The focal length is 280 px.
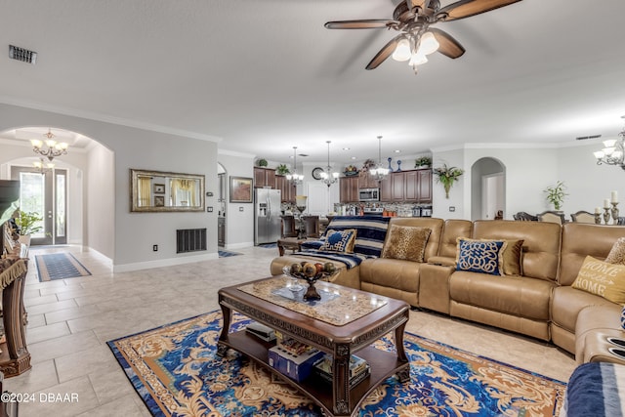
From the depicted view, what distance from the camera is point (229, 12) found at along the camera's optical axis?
2.16 m

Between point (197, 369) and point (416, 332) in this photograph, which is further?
point (416, 332)

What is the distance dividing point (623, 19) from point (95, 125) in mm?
6426

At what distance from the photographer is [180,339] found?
8.00 feet

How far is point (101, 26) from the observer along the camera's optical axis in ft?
7.62

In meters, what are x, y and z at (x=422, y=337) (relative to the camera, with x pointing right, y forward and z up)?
(0.96, 2.49, -1.13)

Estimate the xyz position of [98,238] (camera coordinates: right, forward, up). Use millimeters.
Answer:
(-4596, 6094, -649)

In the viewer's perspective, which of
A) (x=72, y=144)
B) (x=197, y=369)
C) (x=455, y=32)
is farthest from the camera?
(x=72, y=144)

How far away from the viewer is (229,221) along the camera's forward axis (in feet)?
25.1

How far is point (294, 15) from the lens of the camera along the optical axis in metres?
2.19

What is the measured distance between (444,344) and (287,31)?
2.93 metres

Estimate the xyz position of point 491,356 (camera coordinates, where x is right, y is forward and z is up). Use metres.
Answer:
(1.36, 2.16, -1.13)

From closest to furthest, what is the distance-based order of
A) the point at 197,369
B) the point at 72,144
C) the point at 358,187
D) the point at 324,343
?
the point at 324,343
the point at 197,369
the point at 72,144
the point at 358,187

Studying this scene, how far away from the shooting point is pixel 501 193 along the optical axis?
8078 millimetres

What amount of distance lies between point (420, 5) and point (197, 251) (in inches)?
220

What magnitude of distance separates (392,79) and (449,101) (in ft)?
4.09

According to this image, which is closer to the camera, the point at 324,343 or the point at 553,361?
the point at 324,343

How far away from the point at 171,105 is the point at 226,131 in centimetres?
144

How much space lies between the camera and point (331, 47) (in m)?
2.62

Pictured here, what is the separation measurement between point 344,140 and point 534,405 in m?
5.34

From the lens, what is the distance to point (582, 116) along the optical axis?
4645 mm

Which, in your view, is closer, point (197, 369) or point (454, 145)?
point (197, 369)

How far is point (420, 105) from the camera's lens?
4.18 metres
